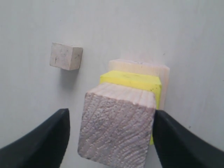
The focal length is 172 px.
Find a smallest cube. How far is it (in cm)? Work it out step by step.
Location: (65, 56)
Edge pixels: (50, 54), (81, 60)
Size in the image = √((81 − 50)² + (60 − 54)²) = 32 px
Physical size ≈ 5.5 cm
Distance from the camera = focal length × physical size / size in the image = 172 × 5.5 / 32 = 29.6 cm
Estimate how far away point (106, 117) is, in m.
0.120
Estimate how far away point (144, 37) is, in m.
0.292
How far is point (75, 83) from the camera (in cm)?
33.0
